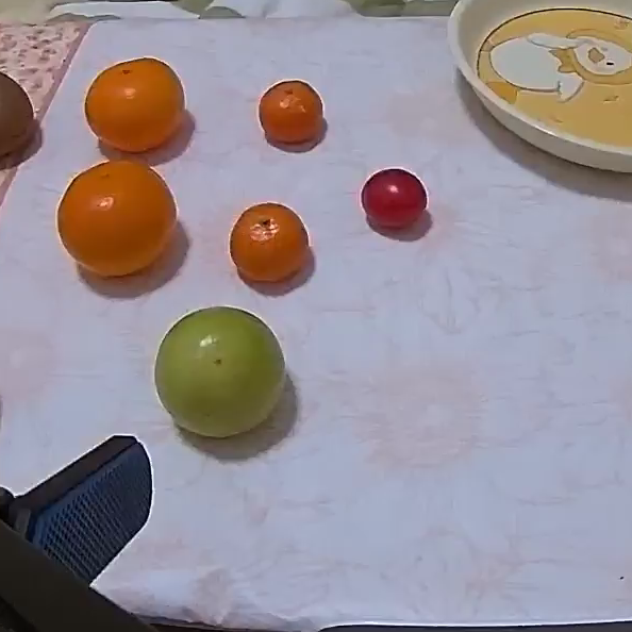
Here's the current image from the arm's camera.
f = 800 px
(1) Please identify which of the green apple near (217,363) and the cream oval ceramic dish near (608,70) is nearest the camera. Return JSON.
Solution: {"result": "green apple"}
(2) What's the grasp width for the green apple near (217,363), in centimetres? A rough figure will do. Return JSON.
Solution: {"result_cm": 5}
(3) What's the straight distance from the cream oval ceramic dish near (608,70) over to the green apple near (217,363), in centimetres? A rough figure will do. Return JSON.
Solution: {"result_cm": 32}
